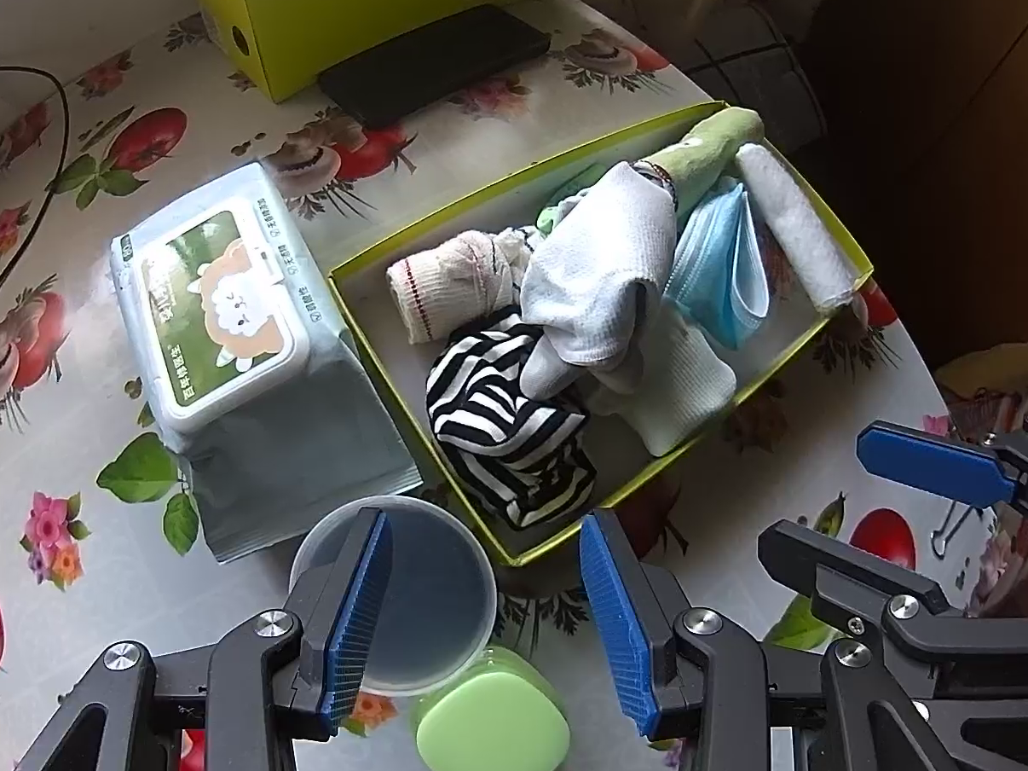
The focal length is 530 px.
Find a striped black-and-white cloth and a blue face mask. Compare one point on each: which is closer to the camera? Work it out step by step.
Striped black-and-white cloth: pixel (511, 446), depth ≈ 18.3 cm
Blue face mask: pixel (719, 284), depth ≈ 22.3 cm
Compare the depths: 18.3 < 22.3
Closer to the camera: striped black-and-white cloth
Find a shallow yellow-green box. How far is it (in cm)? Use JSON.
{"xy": [283, 30], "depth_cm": 26.1}
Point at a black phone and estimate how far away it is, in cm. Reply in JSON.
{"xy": [425, 65], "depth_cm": 31.5}
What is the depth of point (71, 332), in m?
0.247
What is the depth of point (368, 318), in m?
0.247
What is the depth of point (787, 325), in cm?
26.6
